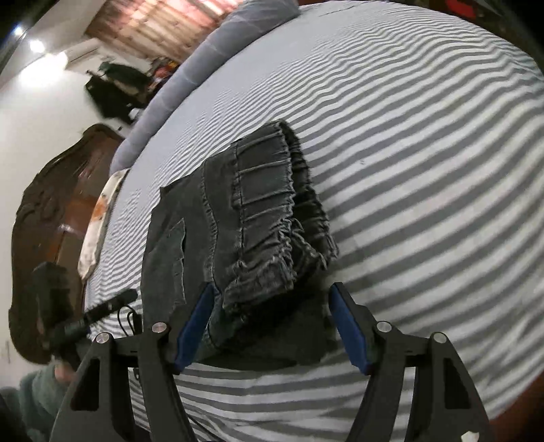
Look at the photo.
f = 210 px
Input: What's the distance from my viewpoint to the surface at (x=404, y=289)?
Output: Roughly 9.8 cm.
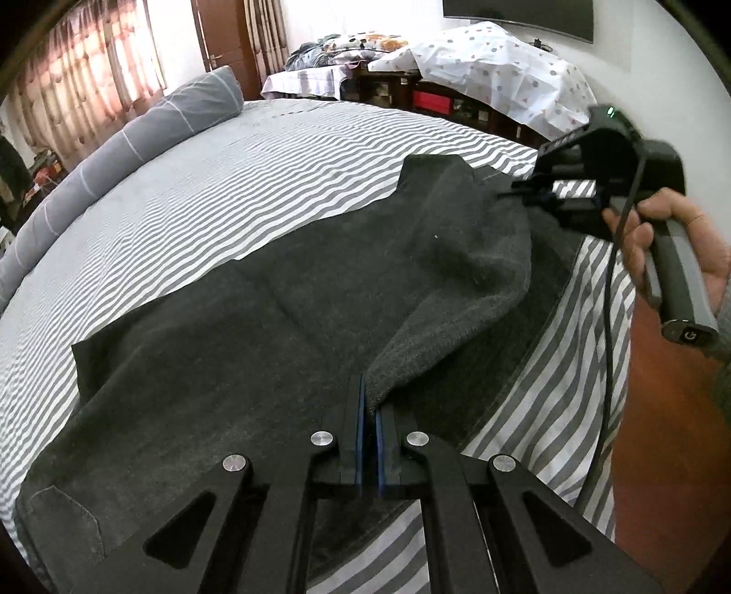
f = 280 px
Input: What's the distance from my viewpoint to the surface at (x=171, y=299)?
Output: Roughly 19.9 cm.
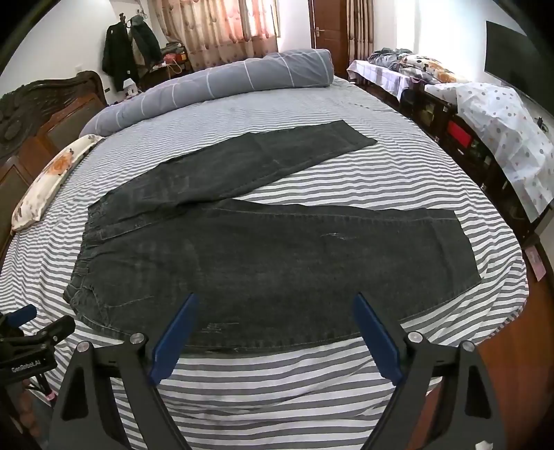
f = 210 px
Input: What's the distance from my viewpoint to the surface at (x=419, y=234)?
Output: Roughly 27.9 cm.
